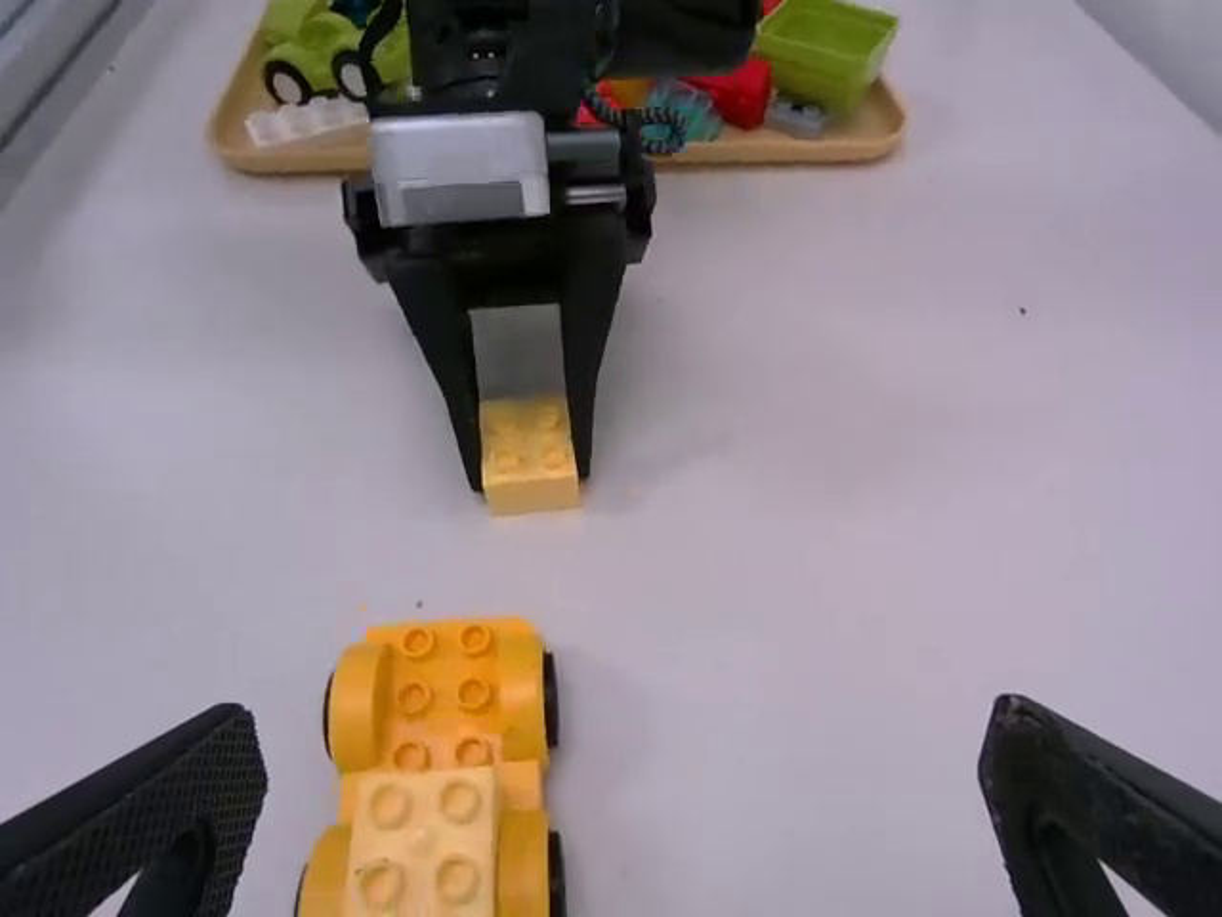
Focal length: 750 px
[INFO] the block near (527, 440) breadth: 29 mm
[INFO] the wooden tray near (871, 132) or the block near (527, 440) farther away: the wooden tray
[INFO] measured distance the green box near (825, 46) to the block near (527, 440): 317 mm
[INFO] the green box near (825, 46) z-depth: 420 mm
